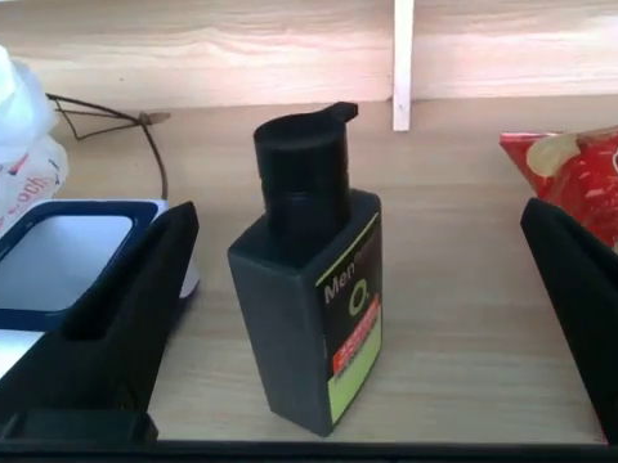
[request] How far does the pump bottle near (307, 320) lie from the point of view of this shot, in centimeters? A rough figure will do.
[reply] 15cm.
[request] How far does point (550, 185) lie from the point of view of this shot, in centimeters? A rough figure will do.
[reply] 26cm.
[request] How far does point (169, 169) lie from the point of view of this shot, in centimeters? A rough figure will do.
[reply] 45cm.
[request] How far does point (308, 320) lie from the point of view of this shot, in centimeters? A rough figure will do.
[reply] 15cm.
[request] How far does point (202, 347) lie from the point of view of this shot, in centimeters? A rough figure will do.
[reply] 26cm.
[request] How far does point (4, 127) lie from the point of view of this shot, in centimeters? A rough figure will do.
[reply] 36cm.
